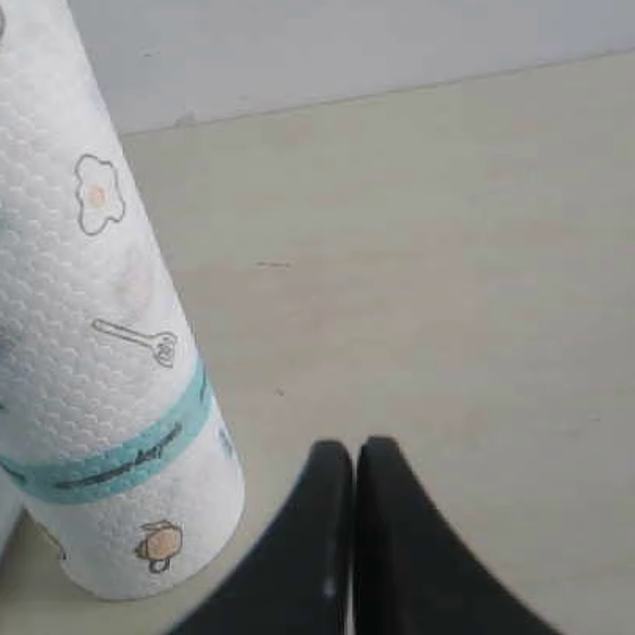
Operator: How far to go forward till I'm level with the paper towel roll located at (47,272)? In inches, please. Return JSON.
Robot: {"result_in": 4.6}
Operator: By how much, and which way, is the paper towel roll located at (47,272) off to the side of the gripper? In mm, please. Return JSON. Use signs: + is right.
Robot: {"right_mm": -91}
